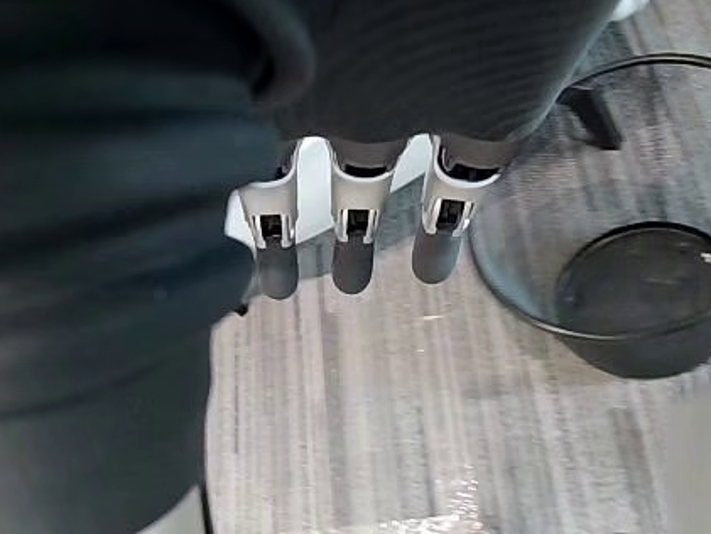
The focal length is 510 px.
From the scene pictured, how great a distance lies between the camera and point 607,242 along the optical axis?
24.23 inches

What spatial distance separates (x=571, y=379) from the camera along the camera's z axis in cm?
58.6

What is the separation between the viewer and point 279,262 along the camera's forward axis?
0.504 feet

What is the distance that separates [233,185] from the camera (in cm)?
6.0

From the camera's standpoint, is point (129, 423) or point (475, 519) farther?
point (475, 519)

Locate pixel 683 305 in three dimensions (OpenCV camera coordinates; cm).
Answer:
(34.5, 4.2, 55.6)

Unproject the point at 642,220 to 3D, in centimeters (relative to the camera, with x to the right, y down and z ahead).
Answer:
(32.6, -5.1, 60.7)

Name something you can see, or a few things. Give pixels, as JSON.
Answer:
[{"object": "empty black mesh small bin", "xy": [664, 242]}]

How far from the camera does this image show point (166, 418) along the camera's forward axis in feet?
0.199

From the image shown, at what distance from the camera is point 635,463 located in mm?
526

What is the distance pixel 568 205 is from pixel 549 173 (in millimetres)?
52

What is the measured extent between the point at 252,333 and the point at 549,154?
0.540 metres

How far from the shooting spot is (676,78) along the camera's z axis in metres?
0.642

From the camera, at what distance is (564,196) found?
0.662 metres

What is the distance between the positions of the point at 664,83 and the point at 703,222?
0.604ft

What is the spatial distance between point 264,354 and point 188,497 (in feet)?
2.627

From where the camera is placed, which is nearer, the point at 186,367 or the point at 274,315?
the point at 186,367

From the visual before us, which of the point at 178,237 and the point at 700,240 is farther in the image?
the point at 700,240
